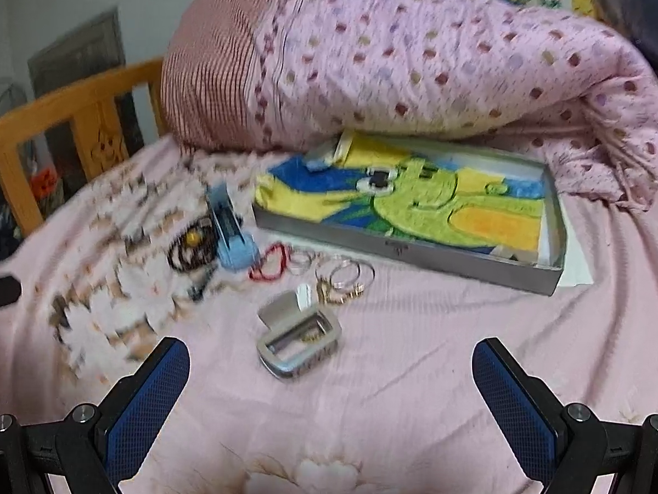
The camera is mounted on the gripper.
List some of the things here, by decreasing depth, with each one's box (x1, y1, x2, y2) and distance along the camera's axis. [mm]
- colorful cartoon drawing: [256, 135, 545, 263]; 459 mm
- silver bangle: [288, 247, 316, 275]; 352 mm
- gray shallow box: [253, 136, 567, 296]; 264 mm

